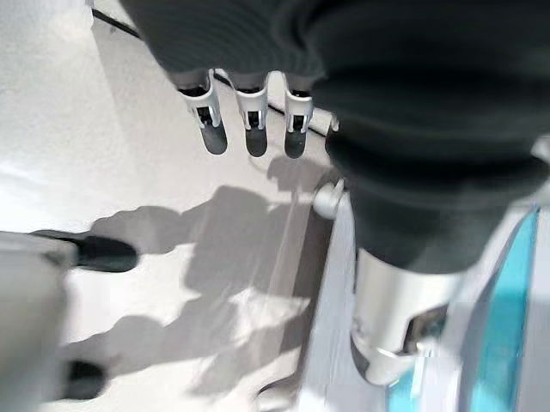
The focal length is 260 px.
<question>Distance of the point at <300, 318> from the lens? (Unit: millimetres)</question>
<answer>About 797 mm.</answer>
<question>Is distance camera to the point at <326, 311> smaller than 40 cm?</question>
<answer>No.</answer>
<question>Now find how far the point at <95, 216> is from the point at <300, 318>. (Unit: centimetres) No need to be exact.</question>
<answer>About 60 cm.</answer>
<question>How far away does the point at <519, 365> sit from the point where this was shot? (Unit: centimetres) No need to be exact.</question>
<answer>About 31 cm.</answer>
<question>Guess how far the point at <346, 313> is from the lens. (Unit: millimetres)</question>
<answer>About 565 mm.</answer>
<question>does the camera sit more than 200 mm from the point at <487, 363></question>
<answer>Yes.</answer>
